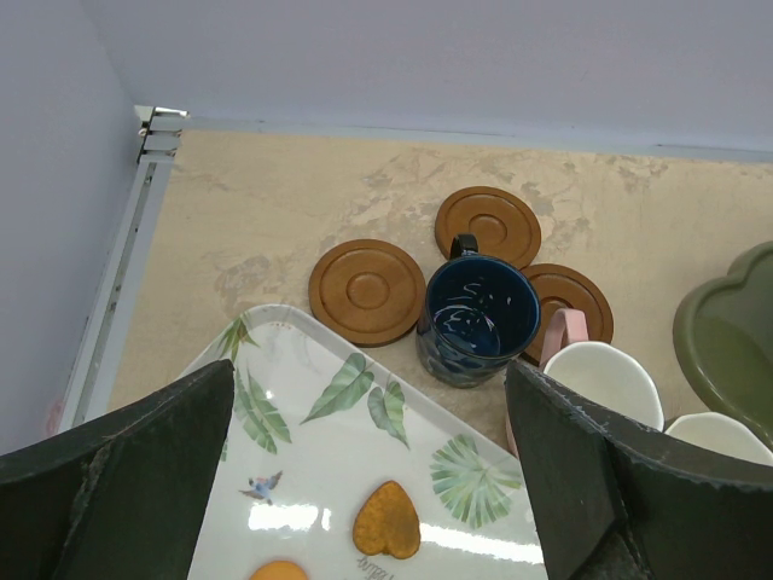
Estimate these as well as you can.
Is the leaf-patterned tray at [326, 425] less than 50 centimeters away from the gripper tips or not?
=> yes
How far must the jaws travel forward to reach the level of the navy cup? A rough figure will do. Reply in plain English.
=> The approach-axis offset between the TCP and the navy cup is 18 centimeters.
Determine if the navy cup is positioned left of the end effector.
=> no
